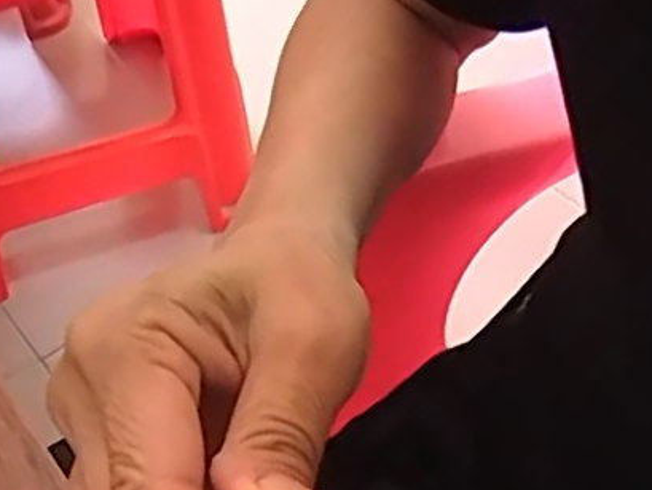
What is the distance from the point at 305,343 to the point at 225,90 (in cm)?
78.5

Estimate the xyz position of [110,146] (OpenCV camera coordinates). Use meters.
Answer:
(-0.215, -0.098, 0.945)

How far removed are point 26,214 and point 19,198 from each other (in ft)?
0.063

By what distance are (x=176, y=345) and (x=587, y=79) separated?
130mm

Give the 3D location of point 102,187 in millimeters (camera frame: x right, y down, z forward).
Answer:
(-227, -58, 960)

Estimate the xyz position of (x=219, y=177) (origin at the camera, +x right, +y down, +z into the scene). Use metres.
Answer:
(-0.114, -0.071, 1.012)

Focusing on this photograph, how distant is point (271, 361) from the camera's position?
0.218 meters

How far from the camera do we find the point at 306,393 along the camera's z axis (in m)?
0.214

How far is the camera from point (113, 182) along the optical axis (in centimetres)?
96.3

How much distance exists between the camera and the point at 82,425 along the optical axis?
0.711ft

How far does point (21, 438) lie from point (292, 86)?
0.163 meters

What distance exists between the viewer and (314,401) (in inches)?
8.44

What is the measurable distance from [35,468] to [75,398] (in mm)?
91

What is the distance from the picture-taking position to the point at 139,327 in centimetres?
21.0

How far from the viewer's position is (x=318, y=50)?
0.381m

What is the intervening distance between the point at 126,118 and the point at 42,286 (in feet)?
1.382

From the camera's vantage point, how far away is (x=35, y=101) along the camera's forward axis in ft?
4.267

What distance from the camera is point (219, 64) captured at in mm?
959
